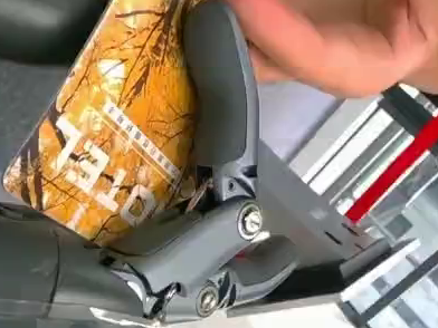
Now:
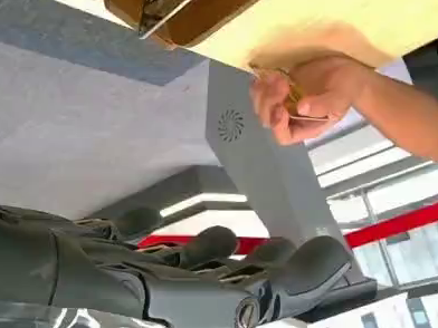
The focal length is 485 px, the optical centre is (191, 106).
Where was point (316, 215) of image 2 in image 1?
[309, 211]
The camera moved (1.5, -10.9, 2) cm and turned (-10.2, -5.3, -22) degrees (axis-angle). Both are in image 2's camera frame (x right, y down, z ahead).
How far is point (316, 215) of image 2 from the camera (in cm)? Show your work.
In image 1: (309, 211)
Lens distortion: small
Corrected for the turn = (309, 211) rotated by (10.2, 5.3, 22) degrees = (321, 171)
Parallax in y = 171 − 215 = -44 px
Pixels from centre = 171 − 106 = 65 px
Depth = (focal length × move down − pixels from centre × move ahead) ÷ parallax = (485 × (-10.9) − 65 × 2) ÷ (-44) = (-5286.5 − 130) ÷ (-44) = -5416.5 ÷ (-44) = 123.1 cm
